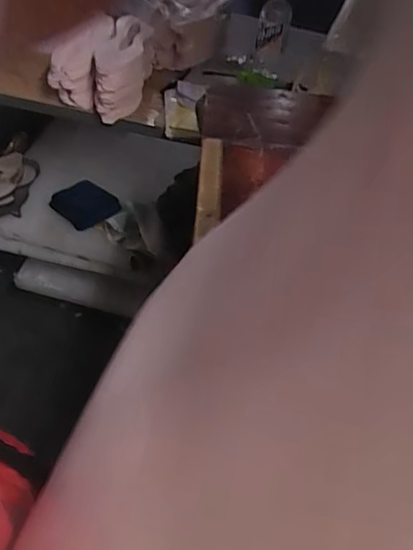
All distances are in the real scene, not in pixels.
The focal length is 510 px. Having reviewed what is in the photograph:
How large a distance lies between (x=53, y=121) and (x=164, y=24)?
25.36 inches

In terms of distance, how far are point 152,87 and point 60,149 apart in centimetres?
61.5

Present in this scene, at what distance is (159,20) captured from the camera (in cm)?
122.2

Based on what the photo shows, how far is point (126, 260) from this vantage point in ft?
4.537

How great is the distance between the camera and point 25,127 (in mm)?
1701

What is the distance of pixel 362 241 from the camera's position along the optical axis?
0.554 meters

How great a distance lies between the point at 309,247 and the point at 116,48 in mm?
776

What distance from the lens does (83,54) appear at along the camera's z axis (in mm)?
1137

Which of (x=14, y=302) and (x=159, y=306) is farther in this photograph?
(x=14, y=302)

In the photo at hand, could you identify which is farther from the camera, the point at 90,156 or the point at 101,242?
the point at 90,156

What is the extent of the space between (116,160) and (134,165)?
6.7 centimetres

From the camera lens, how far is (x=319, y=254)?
0.573 metres

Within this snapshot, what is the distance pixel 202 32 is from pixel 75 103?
373 millimetres

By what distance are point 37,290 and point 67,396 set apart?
14.69 inches

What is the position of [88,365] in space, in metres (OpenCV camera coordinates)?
(-0.377, 0.288, 1.636)

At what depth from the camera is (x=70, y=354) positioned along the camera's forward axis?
163.9cm

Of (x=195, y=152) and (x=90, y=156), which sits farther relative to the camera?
(x=90, y=156)

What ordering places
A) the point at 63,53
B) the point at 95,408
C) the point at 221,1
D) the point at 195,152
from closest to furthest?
the point at 95,408 → the point at 63,53 → the point at 221,1 → the point at 195,152

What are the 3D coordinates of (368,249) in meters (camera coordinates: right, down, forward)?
(0.173, -0.028, 0.555)

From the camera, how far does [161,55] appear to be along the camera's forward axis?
1.272 meters

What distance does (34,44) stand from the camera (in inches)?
43.74

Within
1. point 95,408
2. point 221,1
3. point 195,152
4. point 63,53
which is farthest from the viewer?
point 195,152

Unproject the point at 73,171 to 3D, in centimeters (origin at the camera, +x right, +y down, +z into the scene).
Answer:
(-45.7, -35.6, 174.6)
